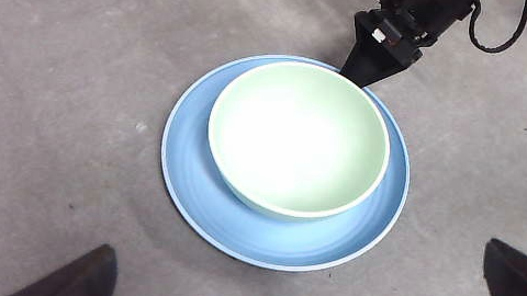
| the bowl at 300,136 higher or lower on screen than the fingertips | higher |
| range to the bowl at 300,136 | 42cm |
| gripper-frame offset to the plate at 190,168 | left 9cm; down 9cm; forward 25cm |
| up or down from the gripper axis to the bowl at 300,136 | down |
